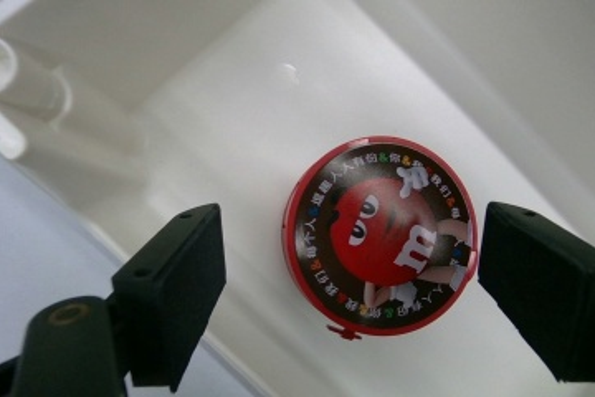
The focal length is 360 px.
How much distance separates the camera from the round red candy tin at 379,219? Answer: 11.4 centimetres.
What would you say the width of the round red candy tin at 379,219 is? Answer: 6.4 centimetres.
